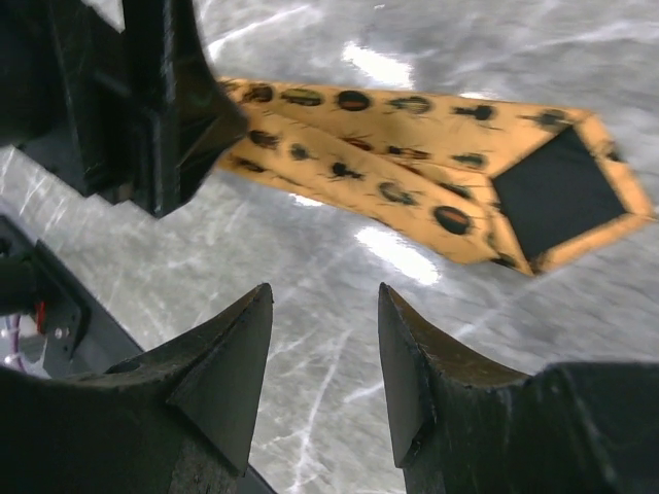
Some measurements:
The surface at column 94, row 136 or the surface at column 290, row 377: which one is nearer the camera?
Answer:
the surface at column 94, row 136
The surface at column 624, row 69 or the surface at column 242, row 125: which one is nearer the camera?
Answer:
the surface at column 624, row 69
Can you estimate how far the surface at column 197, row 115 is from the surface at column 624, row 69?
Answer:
18.9cm
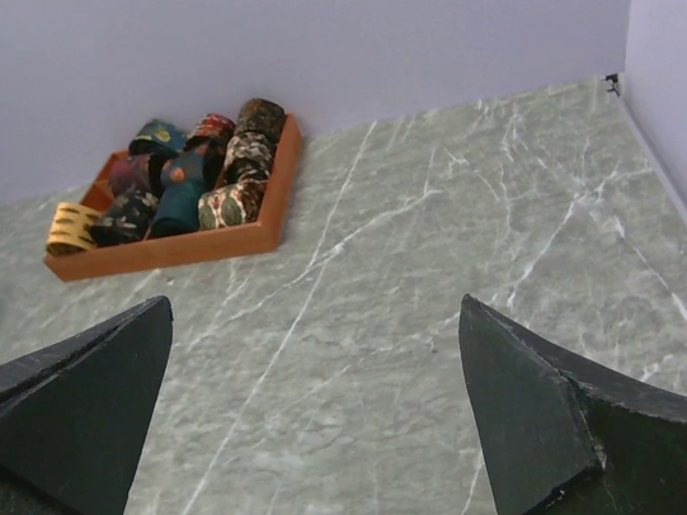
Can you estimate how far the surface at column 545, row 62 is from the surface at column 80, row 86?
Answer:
71.9cm
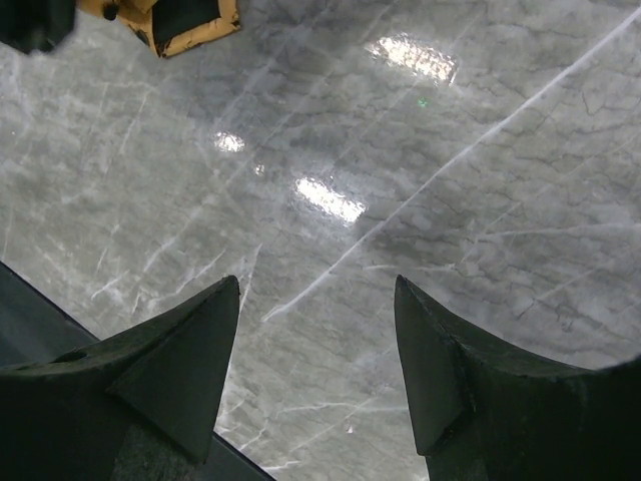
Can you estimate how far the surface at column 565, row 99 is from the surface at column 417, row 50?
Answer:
6.7cm
